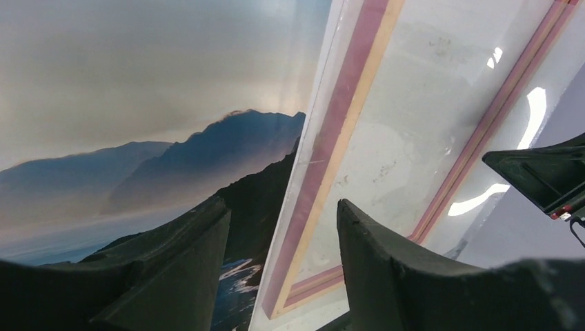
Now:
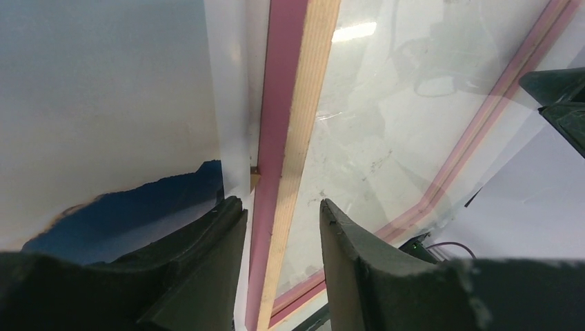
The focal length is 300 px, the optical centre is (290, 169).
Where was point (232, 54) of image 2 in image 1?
[330, 50]
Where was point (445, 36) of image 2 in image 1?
[437, 80]
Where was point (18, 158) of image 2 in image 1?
[232, 72]
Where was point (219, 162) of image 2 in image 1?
[304, 115]
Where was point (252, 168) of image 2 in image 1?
[317, 131]
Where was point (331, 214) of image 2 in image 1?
on the gripper
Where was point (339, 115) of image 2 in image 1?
[370, 114]
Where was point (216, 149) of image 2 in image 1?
[306, 106]
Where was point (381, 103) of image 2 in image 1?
[395, 116]
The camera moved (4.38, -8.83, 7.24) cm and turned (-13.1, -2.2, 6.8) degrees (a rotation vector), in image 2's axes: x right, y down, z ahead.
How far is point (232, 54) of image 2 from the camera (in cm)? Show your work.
Same point in image 1: (330, 50)
Lens distortion: small
Without the rotation = (330, 50) rotated by (13.1, 2.2, -6.8) degrees = (327, -45)
Shift in y = -45 - 54 = -99 px
Pixels from centre = -45 - 169 = -214 px
Depth = (focal length × move down - pixels from centre × move ahead) / shift = (300 × (-8.83) - (-214) × 7.24) / (-99) = (-2649 - (-1549.36)) / (-99) = -1099.64 / (-99) = 11.1 cm
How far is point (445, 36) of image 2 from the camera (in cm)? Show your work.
Same point in image 1: (437, 80)
Lens distortion: small
Without the rotation = (437, 80) rotated by (13.1, 2.2, -6.8) degrees = (451, -25)
Shift in y = -25 - 36 = -61 px
Pixels from centre = -25 - 169 = -194 px
Depth = (focal length × move down - pixels from centre × move ahead) / shift = (300 × (-8.83) - (-194) × 7.24) / (-61) = (-2649 - (-1404.56)) / (-61) = -1244.44 / (-61) = 20.4 cm
